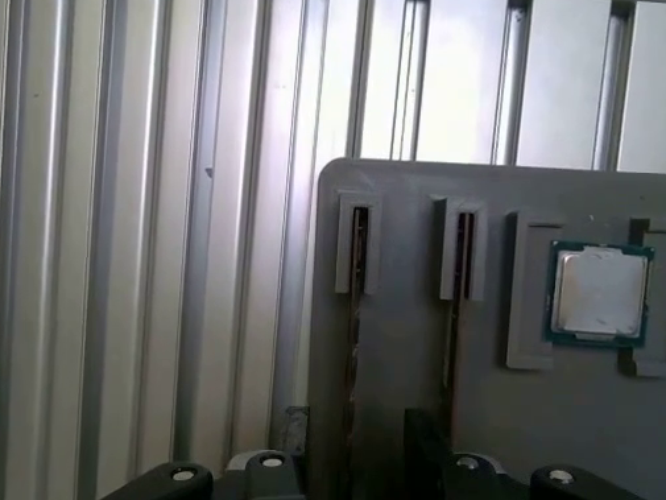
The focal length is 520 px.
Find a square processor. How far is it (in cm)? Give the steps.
Position in the image: (598, 280)
Endpoints: (595, 344), (602, 244)
Apparent size = sqrt((602 - 595)**2 + (344 - 244)**2) = 100 px
Real size ~ 3.7 cm
Depth = focal length * real size / apparent size = 520 * 3.7 / 100 = 19.2 cm
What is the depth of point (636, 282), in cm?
18.5
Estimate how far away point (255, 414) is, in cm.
21.3
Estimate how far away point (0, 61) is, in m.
0.210
